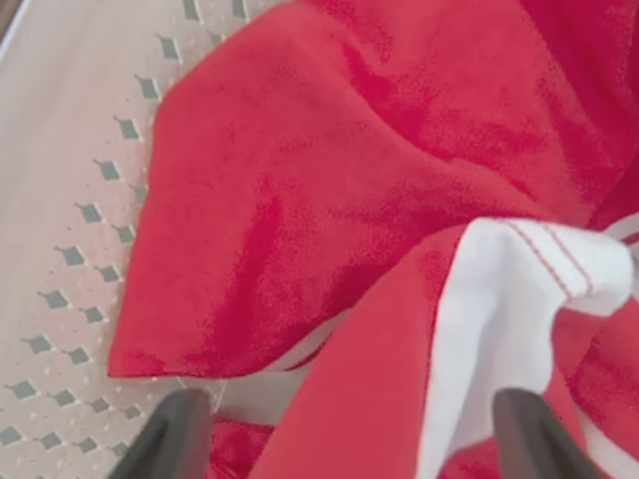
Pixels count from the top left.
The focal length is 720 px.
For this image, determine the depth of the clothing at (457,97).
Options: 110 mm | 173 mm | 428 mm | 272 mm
173 mm
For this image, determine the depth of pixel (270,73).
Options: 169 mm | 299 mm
169 mm
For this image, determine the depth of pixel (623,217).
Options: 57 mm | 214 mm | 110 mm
214 mm
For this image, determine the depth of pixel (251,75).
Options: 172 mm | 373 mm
172 mm
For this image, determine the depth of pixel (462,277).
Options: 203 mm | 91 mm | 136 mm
136 mm
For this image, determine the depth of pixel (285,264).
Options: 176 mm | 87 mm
176 mm
